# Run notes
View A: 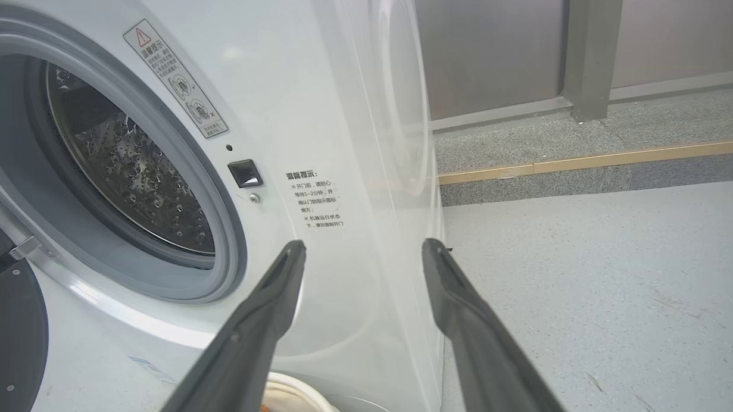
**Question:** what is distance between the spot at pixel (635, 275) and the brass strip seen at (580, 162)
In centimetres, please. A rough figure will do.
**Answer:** Somewhere around 32 cm.

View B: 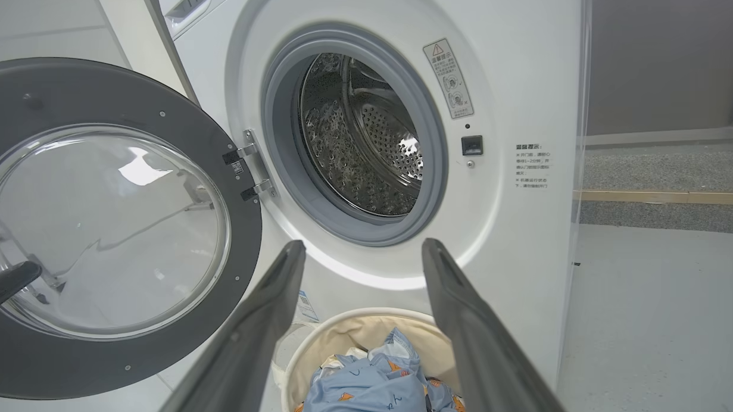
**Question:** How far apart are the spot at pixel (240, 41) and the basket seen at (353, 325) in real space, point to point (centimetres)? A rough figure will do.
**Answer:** 51 cm

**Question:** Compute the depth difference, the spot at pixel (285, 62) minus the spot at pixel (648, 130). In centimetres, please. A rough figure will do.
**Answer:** Depth difference is -53 cm.

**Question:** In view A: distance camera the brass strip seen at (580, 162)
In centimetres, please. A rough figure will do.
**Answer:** The depth is 78 cm.

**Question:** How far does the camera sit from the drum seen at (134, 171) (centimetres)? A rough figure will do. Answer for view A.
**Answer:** I'd estimate 51 cm.

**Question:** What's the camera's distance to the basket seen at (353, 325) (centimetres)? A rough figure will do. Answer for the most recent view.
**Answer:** Its depth is about 53 cm.

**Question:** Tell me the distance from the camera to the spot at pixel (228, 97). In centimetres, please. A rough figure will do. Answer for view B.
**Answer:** It's about 50 cm away.

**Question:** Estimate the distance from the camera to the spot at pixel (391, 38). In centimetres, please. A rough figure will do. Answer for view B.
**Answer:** I'd estimate 32 cm.

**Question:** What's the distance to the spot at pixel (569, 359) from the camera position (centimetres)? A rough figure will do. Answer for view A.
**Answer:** That's 49 cm.

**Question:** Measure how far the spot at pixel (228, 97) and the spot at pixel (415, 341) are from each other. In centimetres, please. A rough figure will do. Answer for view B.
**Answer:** Straight line: 53 cm.

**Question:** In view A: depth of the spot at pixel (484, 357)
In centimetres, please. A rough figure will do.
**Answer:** 6 cm, roughly.

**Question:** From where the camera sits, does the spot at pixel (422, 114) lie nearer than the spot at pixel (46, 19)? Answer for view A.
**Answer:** no

